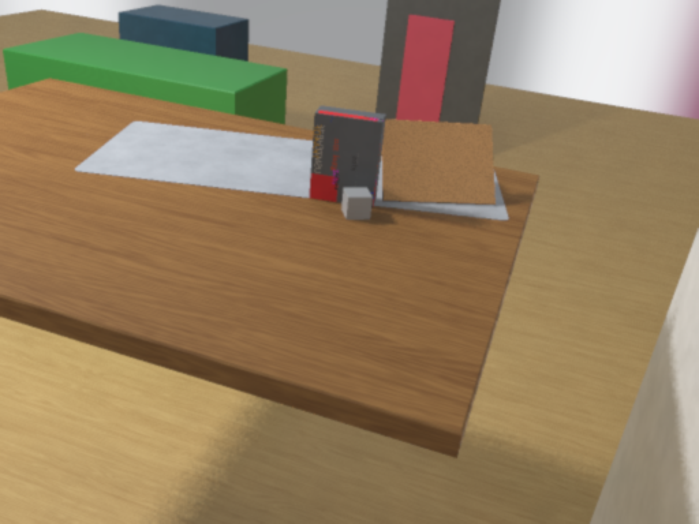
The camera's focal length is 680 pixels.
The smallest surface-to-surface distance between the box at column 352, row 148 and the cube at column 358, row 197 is 0.7 centimeters.
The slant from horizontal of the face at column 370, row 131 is 90°.
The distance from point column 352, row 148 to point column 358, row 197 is 7.0 centimeters.
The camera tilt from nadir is 62°.
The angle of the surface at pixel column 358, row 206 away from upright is 0°.
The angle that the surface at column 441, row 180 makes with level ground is 50°.
